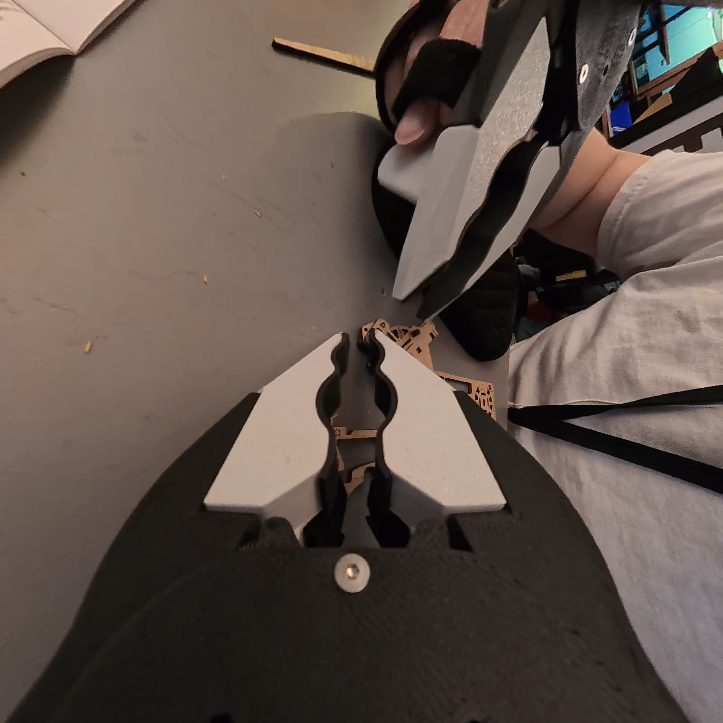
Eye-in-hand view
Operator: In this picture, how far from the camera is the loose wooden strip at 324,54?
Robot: around 16.7 cm
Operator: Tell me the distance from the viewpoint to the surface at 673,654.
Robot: around 18.1 cm
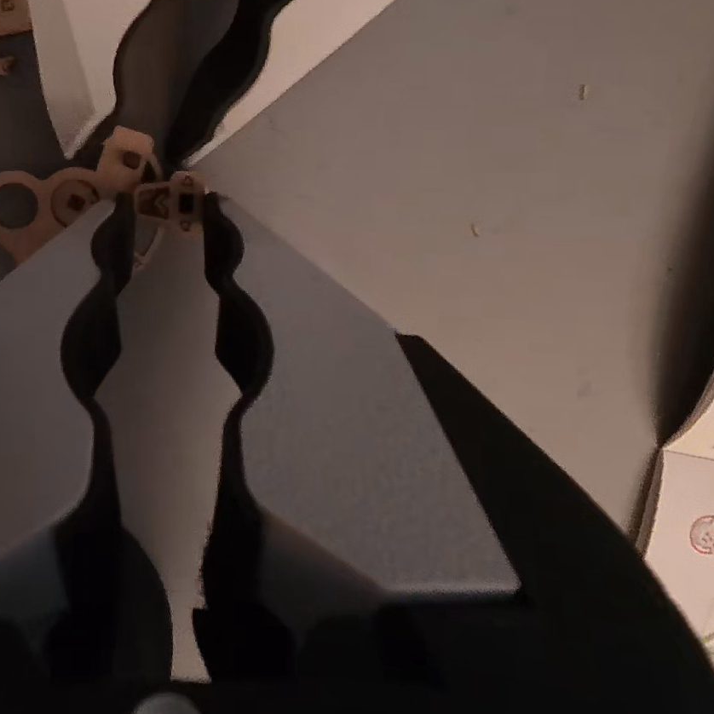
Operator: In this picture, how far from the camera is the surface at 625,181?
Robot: around 18.8 cm
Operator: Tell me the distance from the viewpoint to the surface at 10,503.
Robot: around 6.8 cm
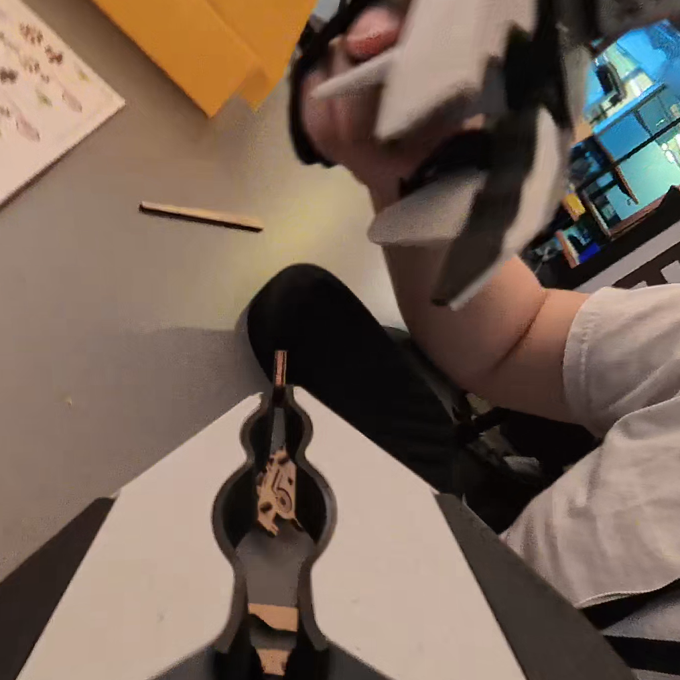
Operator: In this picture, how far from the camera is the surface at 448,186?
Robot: around 21.4 cm
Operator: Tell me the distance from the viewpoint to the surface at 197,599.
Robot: around 6.9 cm
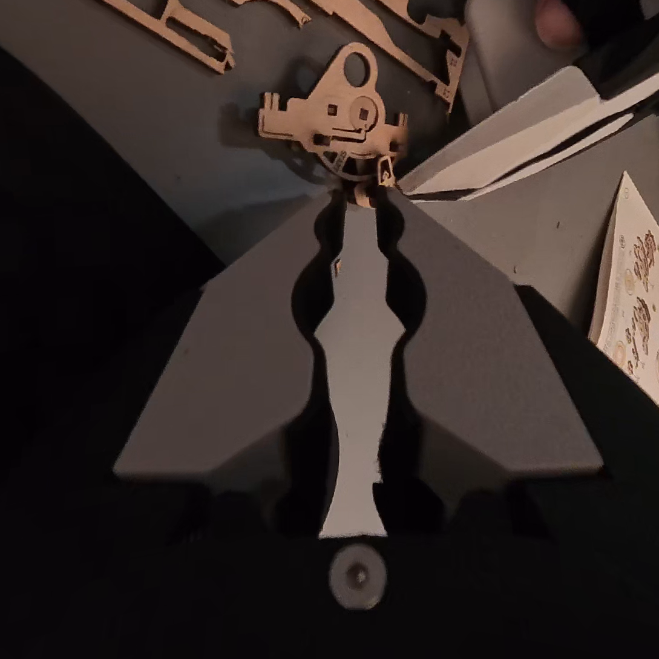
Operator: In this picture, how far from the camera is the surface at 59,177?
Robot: around 9.9 cm
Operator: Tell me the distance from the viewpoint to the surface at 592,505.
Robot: around 6.3 cm
